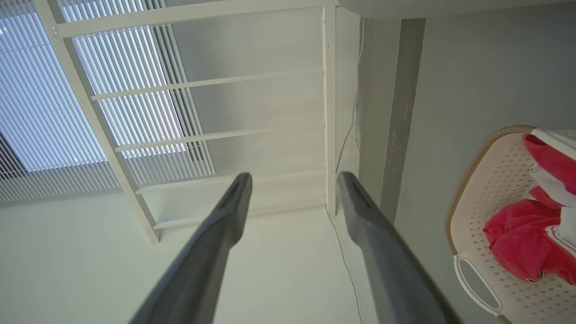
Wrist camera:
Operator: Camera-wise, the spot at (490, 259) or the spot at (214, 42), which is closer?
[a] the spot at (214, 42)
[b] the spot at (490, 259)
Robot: [b]
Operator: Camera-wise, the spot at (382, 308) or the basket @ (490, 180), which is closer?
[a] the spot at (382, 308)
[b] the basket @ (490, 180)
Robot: [a]
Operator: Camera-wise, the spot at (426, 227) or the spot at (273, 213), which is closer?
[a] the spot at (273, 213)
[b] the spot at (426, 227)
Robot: [b]
